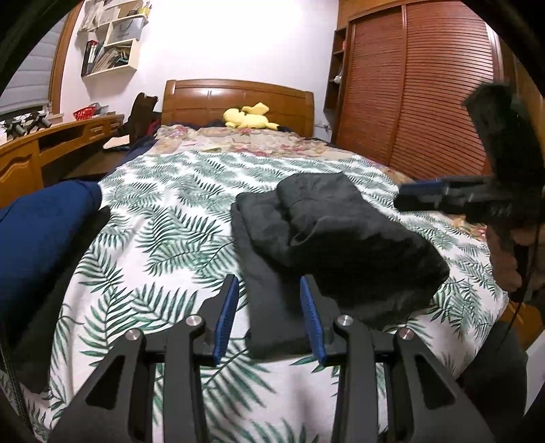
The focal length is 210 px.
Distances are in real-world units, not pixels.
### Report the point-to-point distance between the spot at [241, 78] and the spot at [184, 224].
~1.893 meters

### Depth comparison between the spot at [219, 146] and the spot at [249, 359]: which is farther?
The spot at [219, 146], by depth.

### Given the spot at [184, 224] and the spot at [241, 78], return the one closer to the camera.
The spot at [184, 224] is the nearer one.

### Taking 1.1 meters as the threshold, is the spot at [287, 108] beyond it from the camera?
Yep

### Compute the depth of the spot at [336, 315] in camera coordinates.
Roughly 0.083 meters.

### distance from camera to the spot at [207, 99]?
1.562 meters.

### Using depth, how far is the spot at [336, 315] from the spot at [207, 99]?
approx 1.978 meters

